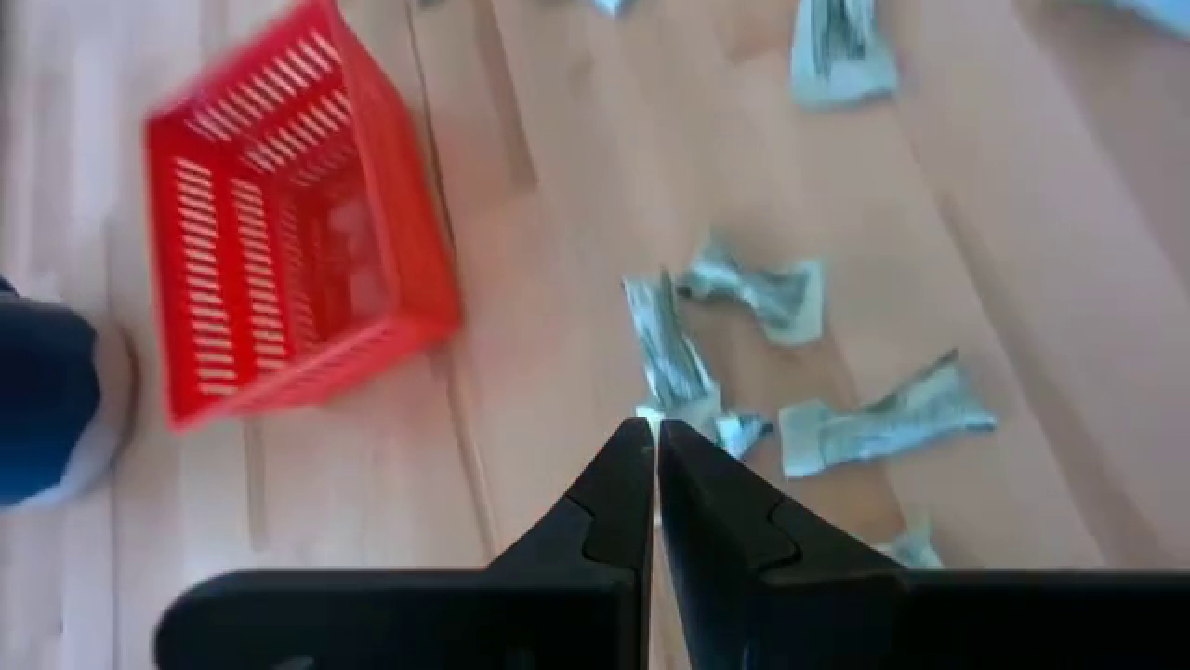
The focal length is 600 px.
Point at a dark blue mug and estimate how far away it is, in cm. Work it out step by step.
Pixel: (67, 375)
Edges: (66, 308), (66, 497)
Span in the image = 497 - 308 = 189 px
Physical span ~ 9.6 cm
Distance = focal length * physical span / span in the image = 600 * 9.6 / 189 = 30.5 cm
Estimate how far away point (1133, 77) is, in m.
0.179
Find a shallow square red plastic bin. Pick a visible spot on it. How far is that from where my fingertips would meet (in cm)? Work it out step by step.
Where the fingertips would meet: at (655, 445), depth ~ 11.0 cm
Shallow square red plastic bin: at (307, 291), depth ~ 28.3 cm
Forward = object depth - fingertip depth = 28.3 - 11.0 = 17.3 cm
Right of the fingertips ~ -14.8 cm
Down from the fingertips ~ -4.2 cm
Straight-line distance = sqrt(forward**2 + right**2 + down**2) = sqrt(17.3**2 + (-14.8)**2 + (-4.2)**2) = 23.2 cm
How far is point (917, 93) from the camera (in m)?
0.201
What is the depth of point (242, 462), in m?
0.280
